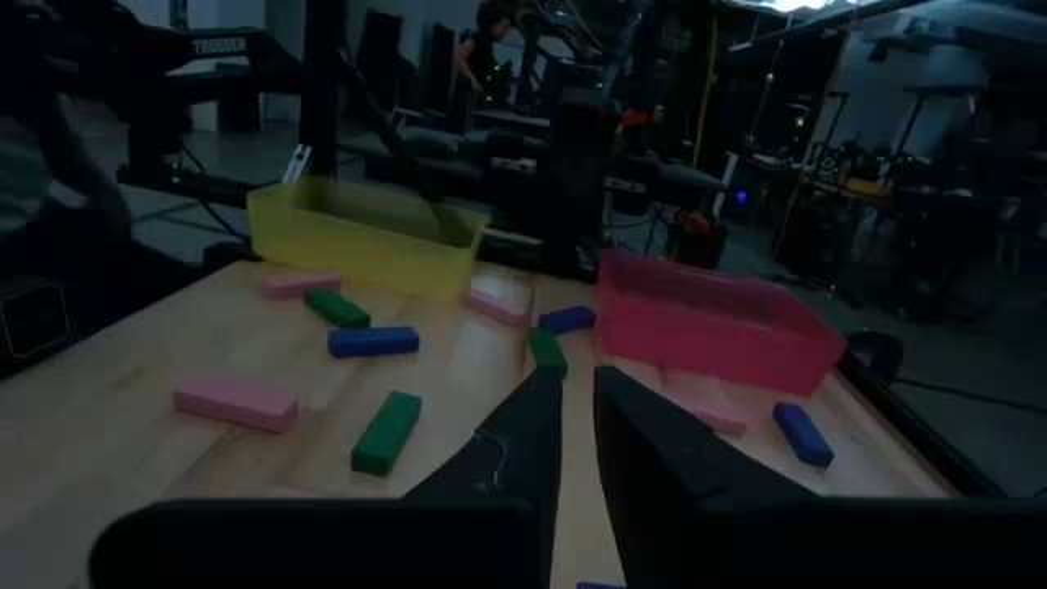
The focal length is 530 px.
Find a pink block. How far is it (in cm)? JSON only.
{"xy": [252, 406], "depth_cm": 34.5}
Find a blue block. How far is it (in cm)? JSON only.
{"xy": [805, 439], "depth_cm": 45.1}
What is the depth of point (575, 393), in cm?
47.2
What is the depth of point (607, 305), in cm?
56.6
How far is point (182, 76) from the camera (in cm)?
72.0
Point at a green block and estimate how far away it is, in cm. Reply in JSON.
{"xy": [380, 444], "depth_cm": 33.6}
